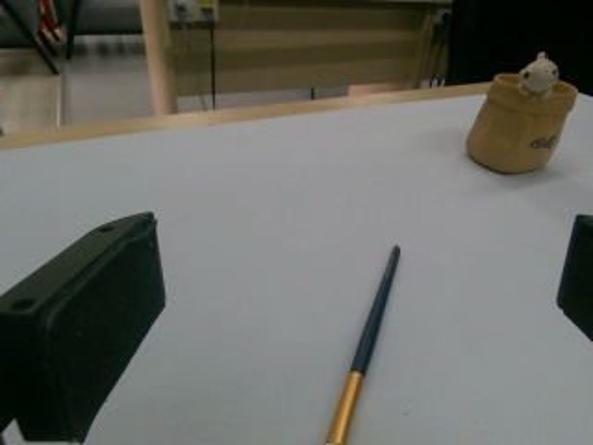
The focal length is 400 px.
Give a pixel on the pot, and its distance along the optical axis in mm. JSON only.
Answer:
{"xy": [521, 125], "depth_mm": 346}

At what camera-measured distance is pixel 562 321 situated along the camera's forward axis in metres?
0.220

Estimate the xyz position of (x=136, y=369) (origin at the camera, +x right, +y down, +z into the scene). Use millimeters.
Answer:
(-71, 66, 183)

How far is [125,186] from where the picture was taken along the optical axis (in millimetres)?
314

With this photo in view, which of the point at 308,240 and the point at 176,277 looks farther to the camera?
the point at 308,240

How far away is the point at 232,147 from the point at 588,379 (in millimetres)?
321

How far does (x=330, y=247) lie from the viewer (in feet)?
0.870

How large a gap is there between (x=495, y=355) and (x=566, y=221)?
0.172 meters

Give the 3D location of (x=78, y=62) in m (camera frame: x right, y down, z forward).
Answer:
(-1.635, -1.208, 3.102)

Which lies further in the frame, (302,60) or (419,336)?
(302,60)

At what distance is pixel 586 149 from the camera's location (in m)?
0.435

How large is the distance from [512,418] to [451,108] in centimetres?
44.8

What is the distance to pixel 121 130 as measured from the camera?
1.490 feet

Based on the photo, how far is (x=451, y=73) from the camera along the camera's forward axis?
157.4 cm

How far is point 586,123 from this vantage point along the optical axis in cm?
50.7

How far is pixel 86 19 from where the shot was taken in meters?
3.134

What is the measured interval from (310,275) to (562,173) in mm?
302

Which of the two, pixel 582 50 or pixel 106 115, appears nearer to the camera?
pixel 582 50
